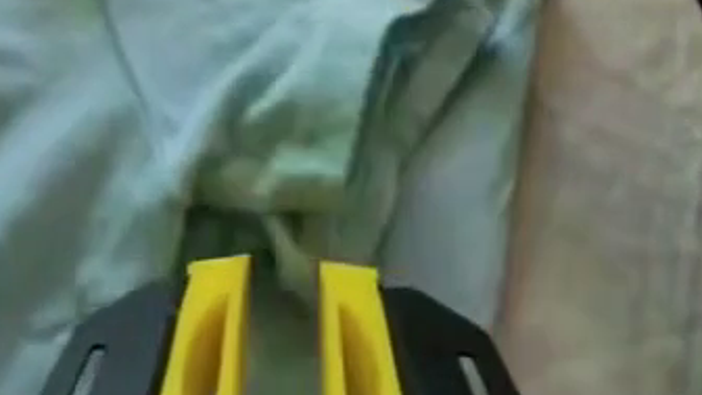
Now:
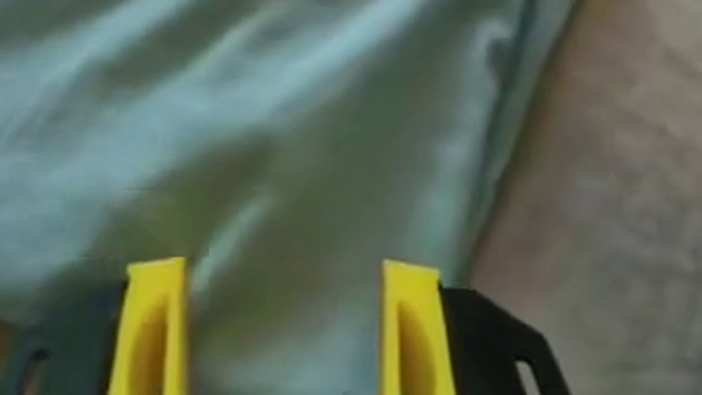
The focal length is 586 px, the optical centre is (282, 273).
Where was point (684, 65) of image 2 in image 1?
[622, 80]
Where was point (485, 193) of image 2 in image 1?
[506, 210]
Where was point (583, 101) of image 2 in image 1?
[556, 121]
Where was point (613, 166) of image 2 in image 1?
[589, 173]
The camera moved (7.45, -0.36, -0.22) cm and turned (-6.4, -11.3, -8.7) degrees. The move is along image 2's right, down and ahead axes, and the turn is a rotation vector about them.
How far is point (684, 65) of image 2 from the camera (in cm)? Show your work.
In image 1: (622, 80)
Lens distortion: too large to triangulate
Estimated depth: about 26.6 cm
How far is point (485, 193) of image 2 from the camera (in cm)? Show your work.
In image 1: (506, 210)
Lens distortion: too large to triangulate
Estimated depth: about 23.6 cm
